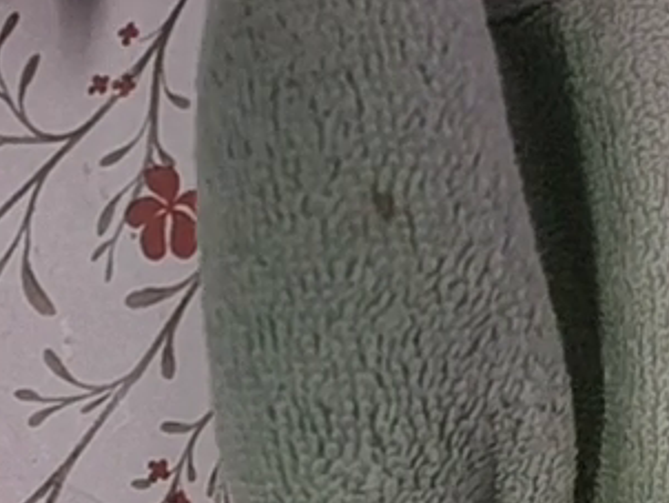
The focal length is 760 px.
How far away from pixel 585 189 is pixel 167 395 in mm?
73

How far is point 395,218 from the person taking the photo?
0.241 ft

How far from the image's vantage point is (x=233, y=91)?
0.264 feet

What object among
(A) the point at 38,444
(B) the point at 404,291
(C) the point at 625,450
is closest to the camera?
(B) the point at 404,291

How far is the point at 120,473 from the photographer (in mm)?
120

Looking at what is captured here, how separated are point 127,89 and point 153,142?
0.037 ft

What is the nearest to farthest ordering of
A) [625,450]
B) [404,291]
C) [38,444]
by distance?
[404,291]
[625,450]
[38,444]

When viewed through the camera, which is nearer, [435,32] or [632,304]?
[435,32]

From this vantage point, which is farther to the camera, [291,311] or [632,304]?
[632,304]

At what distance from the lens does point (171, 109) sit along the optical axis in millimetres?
125

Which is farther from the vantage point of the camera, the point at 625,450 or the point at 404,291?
the point at 625,450

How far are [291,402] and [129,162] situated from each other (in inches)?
2.63

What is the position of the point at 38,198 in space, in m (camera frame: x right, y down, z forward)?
(-0.052, -0.009, 0.126)

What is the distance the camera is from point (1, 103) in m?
0.129

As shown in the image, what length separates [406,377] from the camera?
2.85 inches

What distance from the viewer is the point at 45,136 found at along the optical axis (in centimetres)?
12.7

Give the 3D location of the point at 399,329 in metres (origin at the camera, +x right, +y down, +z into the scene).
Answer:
(0.006, 0.008, 0.073)

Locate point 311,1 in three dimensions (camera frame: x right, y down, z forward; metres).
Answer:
(-0.003, -0.027, 0.077)

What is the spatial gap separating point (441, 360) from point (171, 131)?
2.81 inches

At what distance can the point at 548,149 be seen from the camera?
104 millimetres

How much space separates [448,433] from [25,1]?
0.113 meters

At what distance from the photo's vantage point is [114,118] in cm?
12.6
